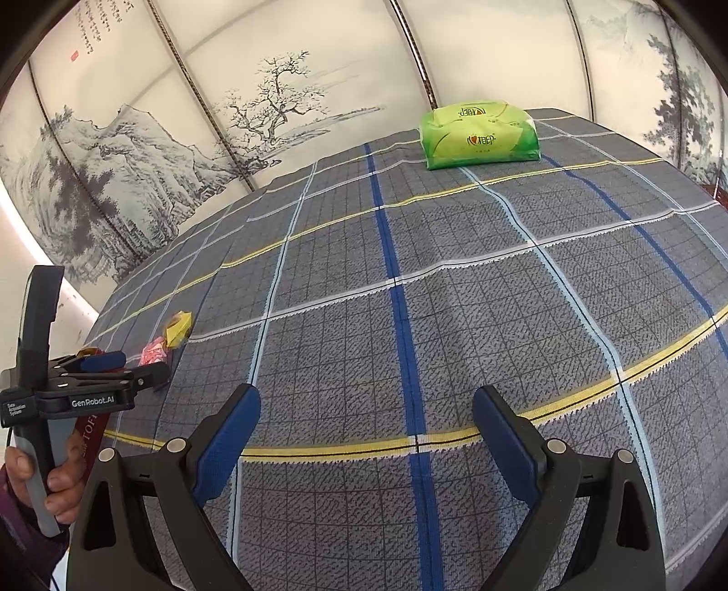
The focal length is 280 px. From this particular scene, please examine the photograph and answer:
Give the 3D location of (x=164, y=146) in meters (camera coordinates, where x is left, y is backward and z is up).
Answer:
(0.529, -0.501, 0.428)

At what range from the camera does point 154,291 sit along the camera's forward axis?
390 millimetres

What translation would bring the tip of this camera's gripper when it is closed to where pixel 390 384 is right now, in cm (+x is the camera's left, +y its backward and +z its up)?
(-1.2, -1.0, -0.2)

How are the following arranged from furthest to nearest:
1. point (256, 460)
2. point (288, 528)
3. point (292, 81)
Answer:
point (292, 81), point (256, 460), point (288, 528)

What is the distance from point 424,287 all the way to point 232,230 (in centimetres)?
35.1

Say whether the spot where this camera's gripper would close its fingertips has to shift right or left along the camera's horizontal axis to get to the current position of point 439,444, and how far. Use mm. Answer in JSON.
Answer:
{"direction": "right", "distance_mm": 32}

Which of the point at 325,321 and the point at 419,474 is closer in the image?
the point at 419,474

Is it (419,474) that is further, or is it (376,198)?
(376,198)

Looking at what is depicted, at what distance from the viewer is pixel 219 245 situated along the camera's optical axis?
1.243 feet

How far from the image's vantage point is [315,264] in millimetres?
237

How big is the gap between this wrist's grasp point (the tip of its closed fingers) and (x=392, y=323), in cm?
4.8

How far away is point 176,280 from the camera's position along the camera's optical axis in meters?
0.365

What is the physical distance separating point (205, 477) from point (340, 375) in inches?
3.94

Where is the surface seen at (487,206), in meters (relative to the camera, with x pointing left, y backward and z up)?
(-0.102, -0.207, 0.085)

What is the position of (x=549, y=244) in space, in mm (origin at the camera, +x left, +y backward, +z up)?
(-127, -159, 44)

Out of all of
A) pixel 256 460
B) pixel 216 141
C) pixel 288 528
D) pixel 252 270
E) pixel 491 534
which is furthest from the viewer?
pixel 216 141

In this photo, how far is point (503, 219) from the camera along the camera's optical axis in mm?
191

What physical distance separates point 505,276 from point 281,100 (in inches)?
24.56

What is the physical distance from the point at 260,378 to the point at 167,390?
0.378 feet

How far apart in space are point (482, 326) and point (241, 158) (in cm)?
69.7

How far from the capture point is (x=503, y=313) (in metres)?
0.141

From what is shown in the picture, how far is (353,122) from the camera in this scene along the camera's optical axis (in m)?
0.532

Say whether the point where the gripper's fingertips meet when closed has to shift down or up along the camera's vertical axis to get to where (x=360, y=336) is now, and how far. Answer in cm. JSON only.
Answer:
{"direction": "up", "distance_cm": 2.0}

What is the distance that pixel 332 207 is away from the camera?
1.008 ft

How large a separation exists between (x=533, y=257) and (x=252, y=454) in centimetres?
21.2

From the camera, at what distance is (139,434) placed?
0.577ft

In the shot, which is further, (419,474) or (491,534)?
(419,474)
